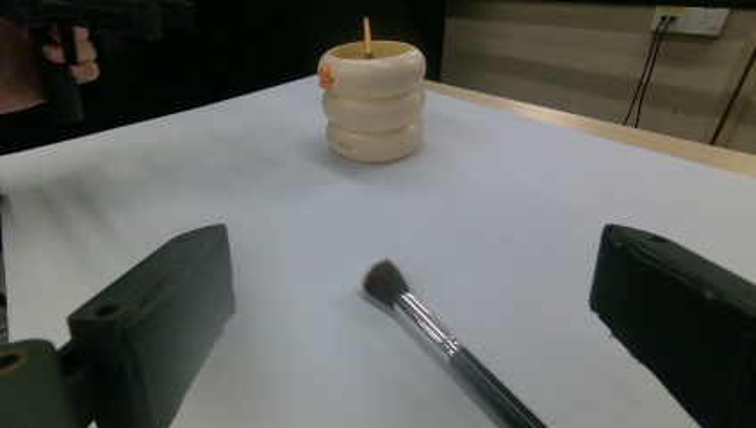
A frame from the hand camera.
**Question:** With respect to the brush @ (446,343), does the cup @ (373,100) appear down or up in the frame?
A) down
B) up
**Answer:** B)

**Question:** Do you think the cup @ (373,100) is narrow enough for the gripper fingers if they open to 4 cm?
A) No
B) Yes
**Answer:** A)

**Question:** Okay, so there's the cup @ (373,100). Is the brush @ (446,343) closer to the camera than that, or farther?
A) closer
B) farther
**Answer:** A)

